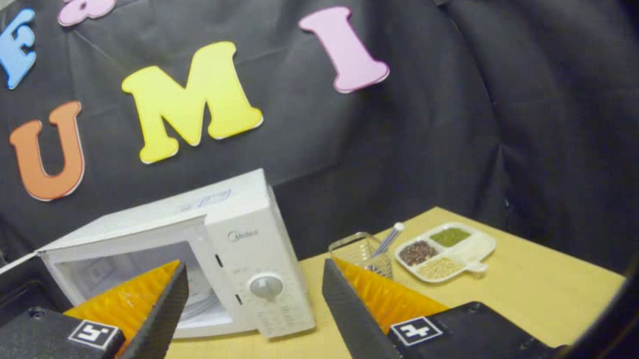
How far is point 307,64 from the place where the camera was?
0.658 meters

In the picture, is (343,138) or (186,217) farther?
(343,138)

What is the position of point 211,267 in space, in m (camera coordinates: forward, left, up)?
(0.342, 0.140, -0.142)

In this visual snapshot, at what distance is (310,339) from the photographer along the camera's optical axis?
352mm

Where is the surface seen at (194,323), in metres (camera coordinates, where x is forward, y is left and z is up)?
(0.365, 0.184, -0.279)

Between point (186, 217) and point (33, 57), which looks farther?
point (33, 57)

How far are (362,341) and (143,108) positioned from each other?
74.8cm

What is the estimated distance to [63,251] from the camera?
0.279 metres

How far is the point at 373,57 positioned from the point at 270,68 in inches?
11.25

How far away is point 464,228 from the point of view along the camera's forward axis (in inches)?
20.14

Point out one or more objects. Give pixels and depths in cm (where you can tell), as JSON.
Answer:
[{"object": "wire basket", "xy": [366, 252]}, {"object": "microwave", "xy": [250, 245], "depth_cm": 31.6}]

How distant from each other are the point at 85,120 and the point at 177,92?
0.969 feet

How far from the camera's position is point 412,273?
0.453 meters

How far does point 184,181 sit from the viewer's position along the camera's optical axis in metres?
0.642

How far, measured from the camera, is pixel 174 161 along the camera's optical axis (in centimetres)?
63.0

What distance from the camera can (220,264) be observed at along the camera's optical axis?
338 millimetres

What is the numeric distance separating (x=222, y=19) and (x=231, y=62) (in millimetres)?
160
